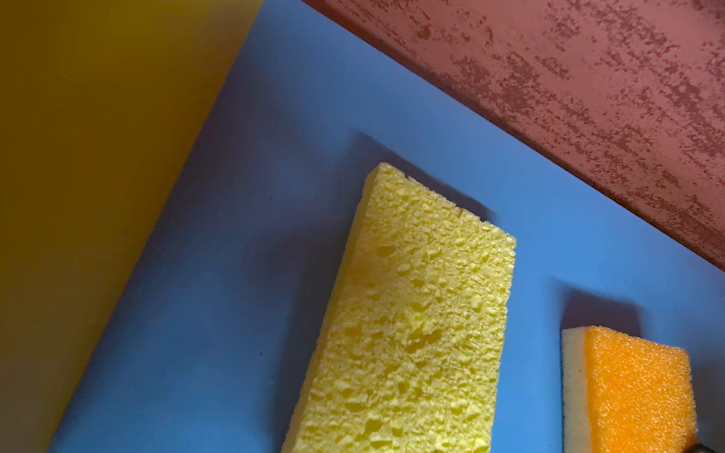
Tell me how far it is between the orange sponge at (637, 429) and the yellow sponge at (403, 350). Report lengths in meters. Approximately 0.127 m.
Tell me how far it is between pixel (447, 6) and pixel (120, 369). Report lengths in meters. Approximately 0.252 m.
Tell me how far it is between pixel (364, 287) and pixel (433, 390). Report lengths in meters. Approximately 0.045 m.
